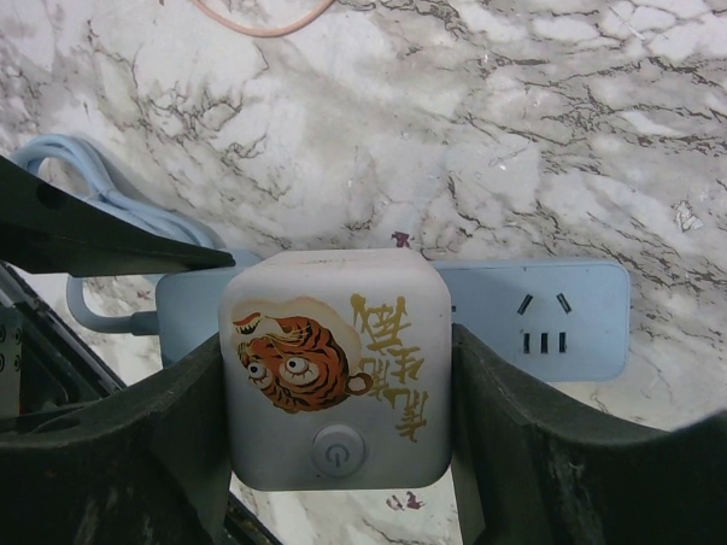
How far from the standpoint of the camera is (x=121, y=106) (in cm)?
31.3

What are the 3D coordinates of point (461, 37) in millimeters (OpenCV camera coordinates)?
(42, -101, 201)

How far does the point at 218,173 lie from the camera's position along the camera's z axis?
0.914 feet

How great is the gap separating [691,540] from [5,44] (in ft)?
1.611

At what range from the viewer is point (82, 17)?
0.319 meters

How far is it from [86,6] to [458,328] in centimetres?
34.1

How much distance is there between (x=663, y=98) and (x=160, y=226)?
0.274m

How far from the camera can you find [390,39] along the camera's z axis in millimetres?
216

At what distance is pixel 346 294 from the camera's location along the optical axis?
11.0 cm

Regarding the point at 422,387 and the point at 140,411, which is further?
the point at 422,387

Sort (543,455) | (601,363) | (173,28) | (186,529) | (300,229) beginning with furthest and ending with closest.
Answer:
(173,28) → (300,229) → (601,363) → (186,529) → (543,455)

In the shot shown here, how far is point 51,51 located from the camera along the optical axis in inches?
13.43

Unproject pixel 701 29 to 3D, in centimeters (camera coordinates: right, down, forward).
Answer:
(11.8, -8.5, 16.1)

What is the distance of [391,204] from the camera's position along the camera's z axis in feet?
0.748

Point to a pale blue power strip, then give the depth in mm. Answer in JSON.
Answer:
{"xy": [547, 323], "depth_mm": 163}

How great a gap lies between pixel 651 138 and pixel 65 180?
37.7cm

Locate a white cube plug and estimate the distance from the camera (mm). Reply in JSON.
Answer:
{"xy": [336, 365], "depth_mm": 111}

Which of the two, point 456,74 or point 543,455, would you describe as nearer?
point 543,455

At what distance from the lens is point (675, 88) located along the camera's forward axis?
16.7 centimetres
